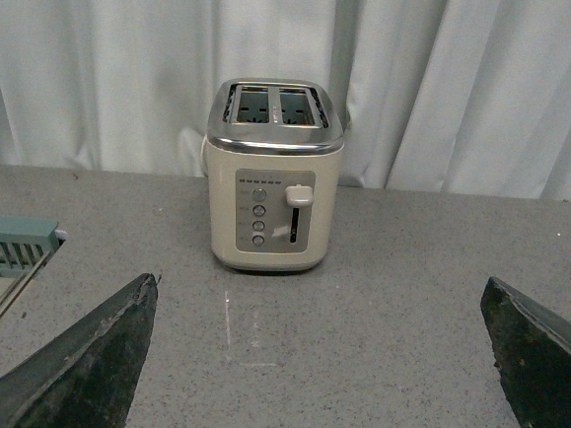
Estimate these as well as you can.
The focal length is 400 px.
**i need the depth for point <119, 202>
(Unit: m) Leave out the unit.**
0.626

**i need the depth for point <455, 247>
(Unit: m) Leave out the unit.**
0.586

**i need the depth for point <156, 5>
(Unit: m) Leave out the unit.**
0.561

